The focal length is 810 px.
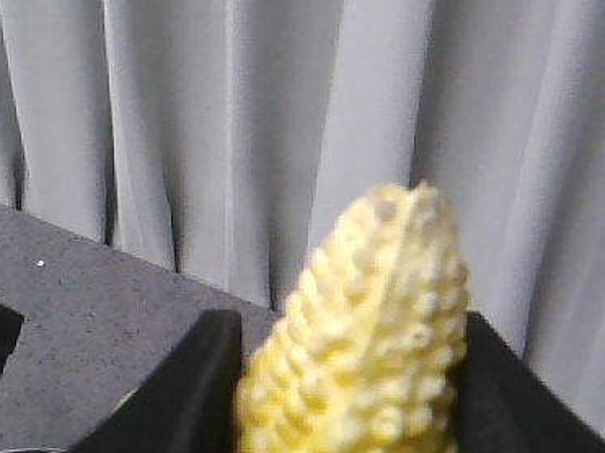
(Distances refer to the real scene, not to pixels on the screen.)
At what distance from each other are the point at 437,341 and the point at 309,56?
0.598 m

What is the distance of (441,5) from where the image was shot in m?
0.581

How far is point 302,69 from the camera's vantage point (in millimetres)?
681

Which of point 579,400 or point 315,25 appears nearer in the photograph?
point 315,25

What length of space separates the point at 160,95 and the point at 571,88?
38.6cm

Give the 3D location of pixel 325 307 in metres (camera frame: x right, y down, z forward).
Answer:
(0.003, 0.009, 0.094)

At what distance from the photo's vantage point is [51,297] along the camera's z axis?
34.33 inches

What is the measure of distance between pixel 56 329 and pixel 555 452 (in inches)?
31.60

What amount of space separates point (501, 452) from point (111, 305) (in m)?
0.818

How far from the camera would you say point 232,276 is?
84.1cm

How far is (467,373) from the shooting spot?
0.097 m

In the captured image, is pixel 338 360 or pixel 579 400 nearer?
pixel 338 360

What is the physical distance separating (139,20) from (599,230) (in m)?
0.428

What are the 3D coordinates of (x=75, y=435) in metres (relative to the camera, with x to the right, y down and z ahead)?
(-0.193, 0.179, 0.727)

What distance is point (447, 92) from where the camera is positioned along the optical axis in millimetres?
625

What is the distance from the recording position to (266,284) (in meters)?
0.825

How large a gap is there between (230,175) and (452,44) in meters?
0.247

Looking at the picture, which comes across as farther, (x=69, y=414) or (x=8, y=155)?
(x=8, y=155)

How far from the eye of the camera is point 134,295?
2.880ft

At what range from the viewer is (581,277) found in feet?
2.140

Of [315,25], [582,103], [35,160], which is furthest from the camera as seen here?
[35,160]

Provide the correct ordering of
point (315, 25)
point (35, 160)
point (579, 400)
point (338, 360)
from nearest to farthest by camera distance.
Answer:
point (338, 360), point (315, 25), point (579, 400), point (35, 160)

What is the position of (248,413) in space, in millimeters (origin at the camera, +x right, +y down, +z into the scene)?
(-6, 20, 91)
